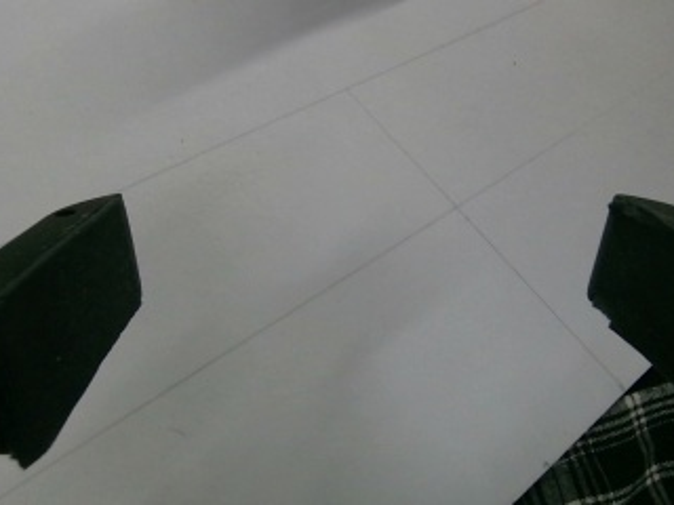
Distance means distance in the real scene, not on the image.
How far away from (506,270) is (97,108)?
0.715ft

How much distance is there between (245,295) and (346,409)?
63 mm

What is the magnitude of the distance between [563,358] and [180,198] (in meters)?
0.186

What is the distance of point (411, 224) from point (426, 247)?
0.045ft

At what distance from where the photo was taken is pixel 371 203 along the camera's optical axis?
22.3 centimetres

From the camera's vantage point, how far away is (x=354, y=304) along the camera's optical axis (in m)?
0.198

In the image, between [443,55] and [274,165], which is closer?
[274,165]

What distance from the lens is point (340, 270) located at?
20.5 centimetres

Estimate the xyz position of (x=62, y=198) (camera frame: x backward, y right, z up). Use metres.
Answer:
(-0.206, -0.125, 0.024)

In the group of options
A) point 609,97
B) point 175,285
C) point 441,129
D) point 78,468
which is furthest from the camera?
point 609,97

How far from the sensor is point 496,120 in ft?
0.845

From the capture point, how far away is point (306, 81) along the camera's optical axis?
256 mm

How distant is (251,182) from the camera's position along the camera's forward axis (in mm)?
221

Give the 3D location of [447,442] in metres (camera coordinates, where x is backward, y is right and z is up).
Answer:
(-0.176, 0.043, -0.074)

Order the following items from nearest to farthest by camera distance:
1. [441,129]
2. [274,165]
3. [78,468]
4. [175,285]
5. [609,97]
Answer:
[78,468], [175,285], [274,165], [441,129], [609,97]

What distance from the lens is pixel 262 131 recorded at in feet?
0.775

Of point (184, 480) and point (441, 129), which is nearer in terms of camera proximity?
point (184, 480)

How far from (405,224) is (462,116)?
0.268 ft

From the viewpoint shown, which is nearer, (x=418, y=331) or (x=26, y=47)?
(x=418, y=331)

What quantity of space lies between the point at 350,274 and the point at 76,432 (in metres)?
0.121

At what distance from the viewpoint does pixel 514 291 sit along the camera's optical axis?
0.687 ft

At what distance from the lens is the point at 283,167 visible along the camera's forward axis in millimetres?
227

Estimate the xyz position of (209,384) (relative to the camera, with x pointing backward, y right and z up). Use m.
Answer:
(-0.176, -0.049, -0.051)
